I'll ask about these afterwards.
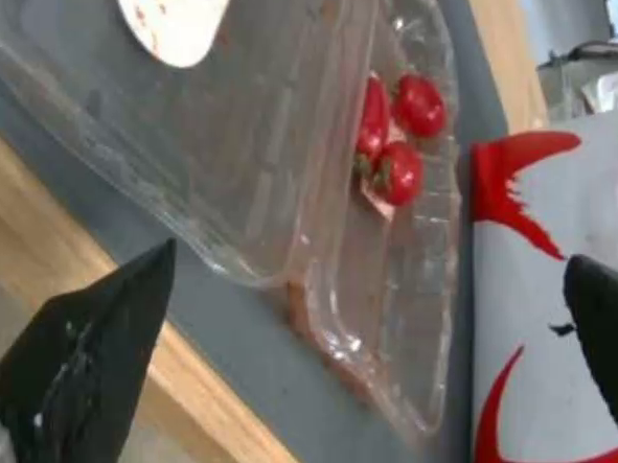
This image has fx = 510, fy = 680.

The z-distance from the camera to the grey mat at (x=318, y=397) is 200mm.
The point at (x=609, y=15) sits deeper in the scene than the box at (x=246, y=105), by 2418mm.
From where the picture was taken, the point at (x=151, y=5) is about 153mm away.
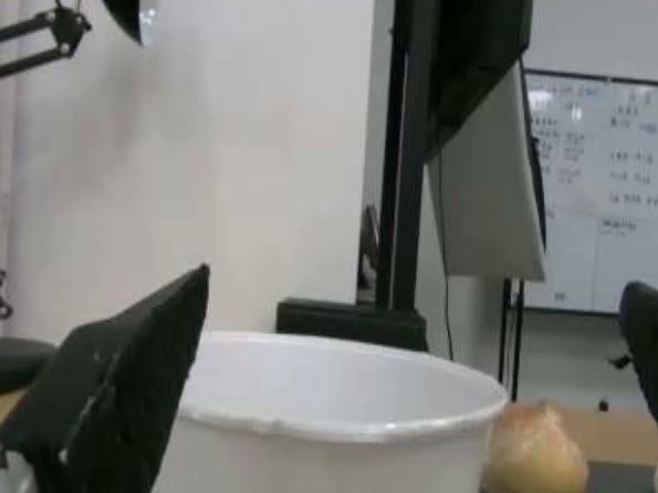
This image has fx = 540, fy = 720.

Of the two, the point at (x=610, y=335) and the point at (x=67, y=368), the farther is the point at (x=610, y=335).
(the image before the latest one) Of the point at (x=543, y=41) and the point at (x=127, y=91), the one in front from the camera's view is the point at (x=127, y=91).
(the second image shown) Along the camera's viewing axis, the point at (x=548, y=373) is 2801mm out.
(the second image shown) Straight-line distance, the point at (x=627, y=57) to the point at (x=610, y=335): 1098mm.
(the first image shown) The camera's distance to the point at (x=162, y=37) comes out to 156mm.
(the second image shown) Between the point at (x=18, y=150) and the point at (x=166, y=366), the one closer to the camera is the point at (x=166, y=366).
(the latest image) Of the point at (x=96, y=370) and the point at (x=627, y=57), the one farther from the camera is the point at (x=627, y=57).
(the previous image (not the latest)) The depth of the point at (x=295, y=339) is 193mm.
